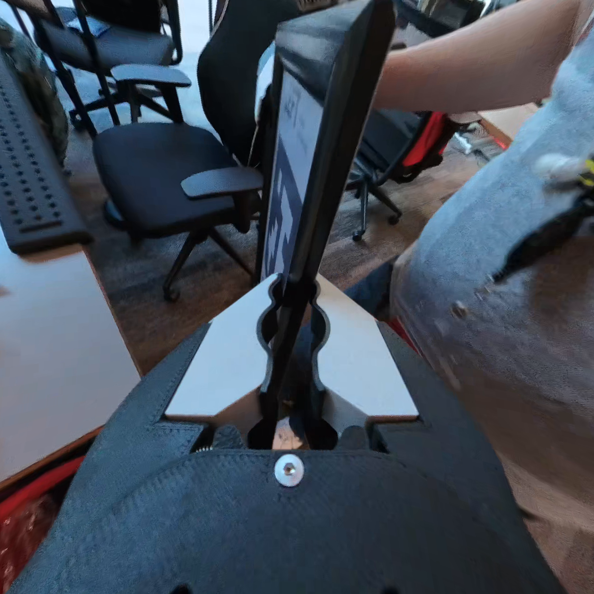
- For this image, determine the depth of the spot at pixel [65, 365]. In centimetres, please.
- The spot at pixel [65, 365] sits about 33.6 cm away.
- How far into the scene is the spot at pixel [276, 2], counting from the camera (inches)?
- Maybe 25.5 in.
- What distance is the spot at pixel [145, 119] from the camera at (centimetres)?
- Looks like 161.9 cm.
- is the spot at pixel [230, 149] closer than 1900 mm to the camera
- Yep.
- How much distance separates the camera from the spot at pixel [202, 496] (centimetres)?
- Estimated at 4.7 cm.
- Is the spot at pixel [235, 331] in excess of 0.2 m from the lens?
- Nope.
